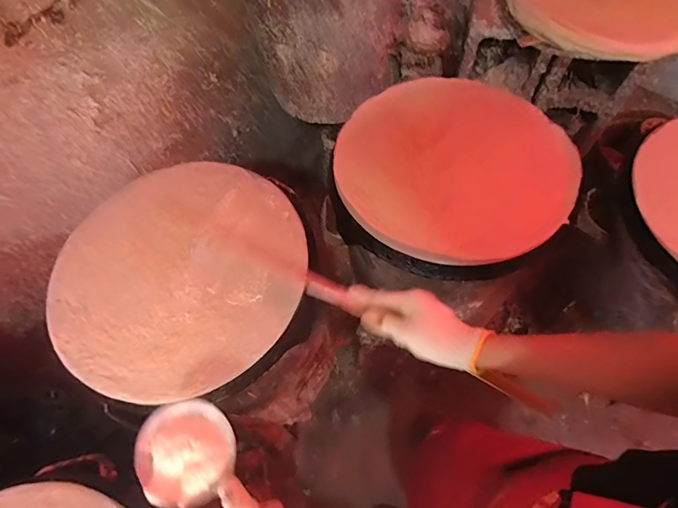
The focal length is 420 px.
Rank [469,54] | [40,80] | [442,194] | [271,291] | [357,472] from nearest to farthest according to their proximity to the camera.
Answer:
[271,291], [442,194], [40,80], [469,54], [357,472]

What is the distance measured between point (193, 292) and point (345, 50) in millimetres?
667

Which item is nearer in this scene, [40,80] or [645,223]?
[645,223]

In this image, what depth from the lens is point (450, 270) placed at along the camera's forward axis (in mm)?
600

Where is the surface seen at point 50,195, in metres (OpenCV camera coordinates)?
(-0.675, -0.137, 0.993)

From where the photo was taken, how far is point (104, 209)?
0.680 meters

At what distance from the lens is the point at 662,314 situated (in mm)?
682

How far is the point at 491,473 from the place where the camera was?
1.667 ft

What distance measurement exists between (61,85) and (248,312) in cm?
69.1

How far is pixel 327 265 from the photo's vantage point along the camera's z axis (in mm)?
1492

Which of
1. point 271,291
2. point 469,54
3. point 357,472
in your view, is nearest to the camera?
point 271,291

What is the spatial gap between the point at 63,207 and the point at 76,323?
0.572m

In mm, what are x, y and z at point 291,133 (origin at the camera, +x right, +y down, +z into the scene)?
(-169, -434, 1524)

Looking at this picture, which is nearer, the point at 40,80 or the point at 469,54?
the point at 40,80

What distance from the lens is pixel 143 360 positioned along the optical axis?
0.558m

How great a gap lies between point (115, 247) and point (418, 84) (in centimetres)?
57.1

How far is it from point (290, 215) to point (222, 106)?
0.764 metres

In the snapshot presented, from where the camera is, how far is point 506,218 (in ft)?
2.050

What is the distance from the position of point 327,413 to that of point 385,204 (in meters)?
0.857

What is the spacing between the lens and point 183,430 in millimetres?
429

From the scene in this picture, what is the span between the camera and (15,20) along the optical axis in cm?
76.2

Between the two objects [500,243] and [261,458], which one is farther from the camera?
[261,458]

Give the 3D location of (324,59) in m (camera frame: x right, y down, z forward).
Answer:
(-0.033, -0.444, 0.972)
